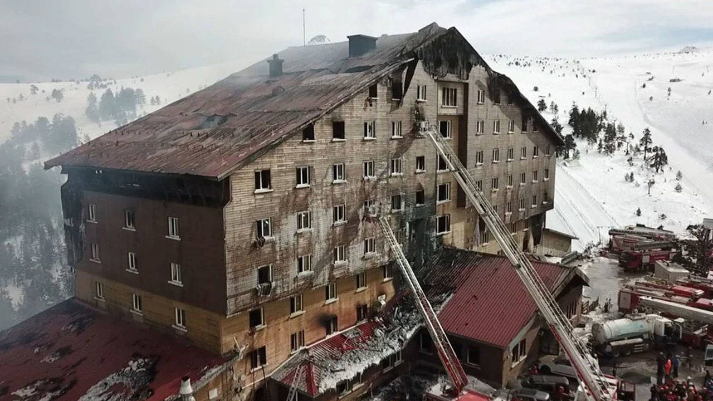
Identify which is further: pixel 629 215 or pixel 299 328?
pixel 629 215

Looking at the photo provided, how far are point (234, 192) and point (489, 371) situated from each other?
14.8 meters

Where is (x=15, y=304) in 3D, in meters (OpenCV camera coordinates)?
(-46.03, 14.04, 74.06)

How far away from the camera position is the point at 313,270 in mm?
25797

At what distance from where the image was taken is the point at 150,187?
80.9ft

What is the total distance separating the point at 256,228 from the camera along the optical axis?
909 inches

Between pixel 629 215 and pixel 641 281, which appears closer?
pixel 641 281

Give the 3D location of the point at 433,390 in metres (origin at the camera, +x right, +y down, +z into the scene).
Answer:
(3.44, 8.45, 24.41)

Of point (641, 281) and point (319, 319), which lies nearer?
point (319, 319)

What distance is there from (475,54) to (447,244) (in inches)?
478

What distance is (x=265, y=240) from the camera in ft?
76.9

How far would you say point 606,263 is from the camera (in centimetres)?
5184

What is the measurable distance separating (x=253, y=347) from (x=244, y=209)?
6.22m

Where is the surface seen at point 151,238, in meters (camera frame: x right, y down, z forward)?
(-9.41, 1.72, 25.12)

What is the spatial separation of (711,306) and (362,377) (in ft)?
72.8

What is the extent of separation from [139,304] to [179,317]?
312cm

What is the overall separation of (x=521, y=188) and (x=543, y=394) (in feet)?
65.9

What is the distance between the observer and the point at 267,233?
23.7m

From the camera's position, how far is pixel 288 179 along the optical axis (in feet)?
79.5

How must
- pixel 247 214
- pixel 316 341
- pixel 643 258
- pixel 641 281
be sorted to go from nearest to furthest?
1. pixel 247 214
2. pixel 316 341
3. pixel 641 281
4. pixel 643 258

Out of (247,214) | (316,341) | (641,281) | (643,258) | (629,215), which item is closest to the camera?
(247,214)

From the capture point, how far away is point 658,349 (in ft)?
102

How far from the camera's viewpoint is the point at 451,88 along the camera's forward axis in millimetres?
33875
